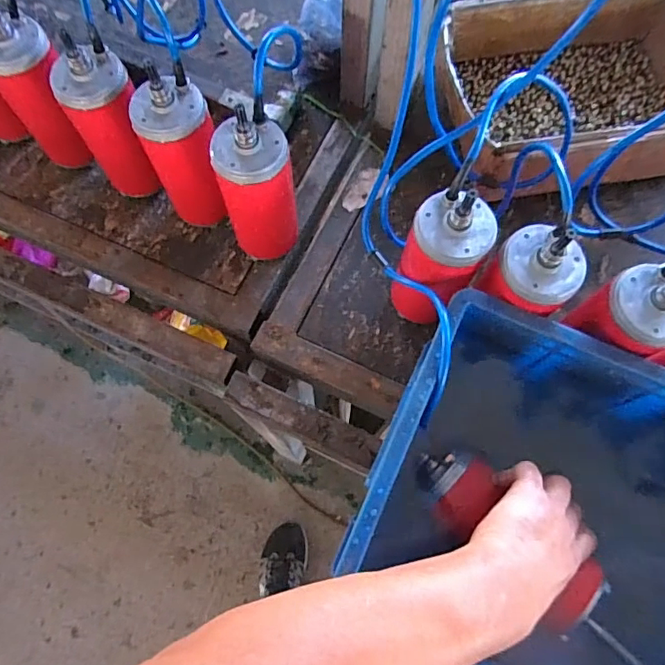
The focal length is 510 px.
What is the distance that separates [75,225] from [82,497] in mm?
902

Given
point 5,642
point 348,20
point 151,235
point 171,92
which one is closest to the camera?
point 171,92

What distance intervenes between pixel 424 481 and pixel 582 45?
0.659 meters

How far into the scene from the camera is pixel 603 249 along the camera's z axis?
643 millimetres

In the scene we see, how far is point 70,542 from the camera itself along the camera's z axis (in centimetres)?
126.7

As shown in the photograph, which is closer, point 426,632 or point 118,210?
point 426,632

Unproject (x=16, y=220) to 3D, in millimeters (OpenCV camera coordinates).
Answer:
(-404, -143, 652)

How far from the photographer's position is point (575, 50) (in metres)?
0.728

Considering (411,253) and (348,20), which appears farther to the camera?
(348,20)

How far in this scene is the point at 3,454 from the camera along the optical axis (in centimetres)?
130.5

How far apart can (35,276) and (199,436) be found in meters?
0.788

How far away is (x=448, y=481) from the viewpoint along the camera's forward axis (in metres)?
0.479

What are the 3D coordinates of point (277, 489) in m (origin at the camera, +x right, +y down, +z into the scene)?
(-0.139, 0.395, 1.285)

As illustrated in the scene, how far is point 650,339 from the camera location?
0.434 meters

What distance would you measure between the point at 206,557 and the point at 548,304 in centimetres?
109.7

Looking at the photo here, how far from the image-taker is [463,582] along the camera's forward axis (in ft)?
1.087

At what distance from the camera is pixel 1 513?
49.76 inches

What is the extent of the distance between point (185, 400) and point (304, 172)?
0.858m

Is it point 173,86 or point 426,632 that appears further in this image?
point 173,86

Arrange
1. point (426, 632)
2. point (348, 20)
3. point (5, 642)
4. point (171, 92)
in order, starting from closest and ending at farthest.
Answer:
1. point (426, 632)
2. point (171, 92)
3. point (348, 20)
4. point (5, 642)

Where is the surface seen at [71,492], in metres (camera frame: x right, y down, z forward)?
(-0.663, 0.406, 1.298)

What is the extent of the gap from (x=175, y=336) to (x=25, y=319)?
1036 mm

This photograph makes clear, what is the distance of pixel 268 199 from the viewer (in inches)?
20.73
